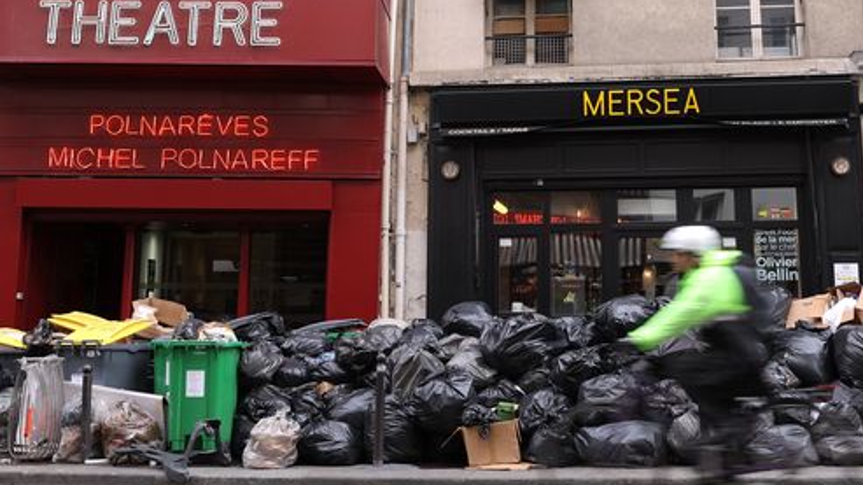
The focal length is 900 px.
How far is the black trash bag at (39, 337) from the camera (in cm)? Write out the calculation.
Opposite edges: (41, 318), (41, 356)
Real span ~ 36.0 cm
Span in pixels = 356 - 318 = 38 px
Distance from the camera = focal length * real span / span in pixels = 900 * 36.0 / 38 = 852.6 cm
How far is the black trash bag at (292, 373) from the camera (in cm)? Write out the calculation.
Opposite edges: (272, 379), (311, 379)
Real span ~ 36.9 cm
Span in pixels = 311 - 272 = 39 px
Distance from the camera = focal length * real span / span in pixels = 900 * 36.9 / 39 = 851.5 cm
